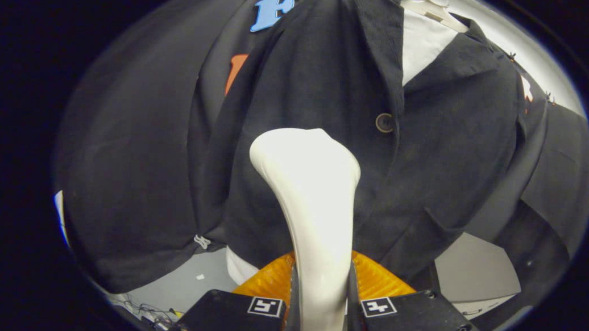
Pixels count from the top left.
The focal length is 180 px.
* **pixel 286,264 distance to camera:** 107 millimetres
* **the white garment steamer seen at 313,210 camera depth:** 113 millimetres
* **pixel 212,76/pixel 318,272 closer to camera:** pixel 318,272
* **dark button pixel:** 384,122
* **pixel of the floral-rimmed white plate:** floral-rimmed white plate not found
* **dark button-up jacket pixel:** 441,142
